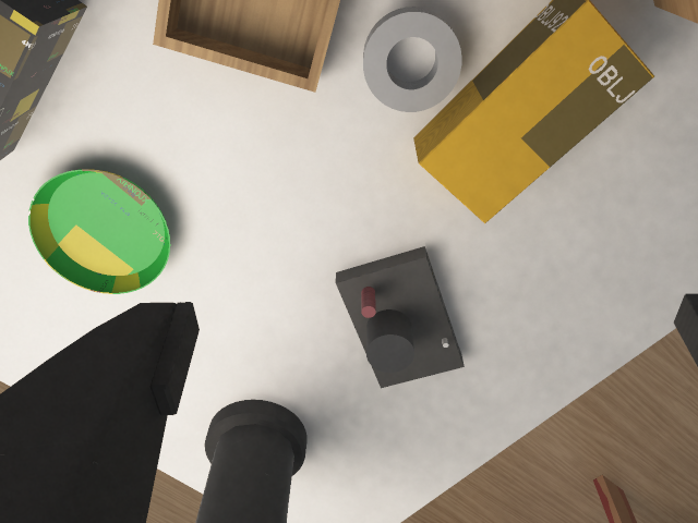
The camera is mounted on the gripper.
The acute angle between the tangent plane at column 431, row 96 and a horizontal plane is 0 deg.
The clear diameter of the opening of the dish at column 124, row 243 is 3.9 in.
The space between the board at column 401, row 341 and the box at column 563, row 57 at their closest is 2.1 in.
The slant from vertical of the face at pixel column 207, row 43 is 2 deg.
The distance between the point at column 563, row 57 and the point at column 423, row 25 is 3.3 in.
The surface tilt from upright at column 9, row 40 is 90 deg.
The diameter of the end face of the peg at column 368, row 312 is 0.4 in.
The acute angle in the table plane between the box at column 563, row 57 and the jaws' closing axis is 46 deg.
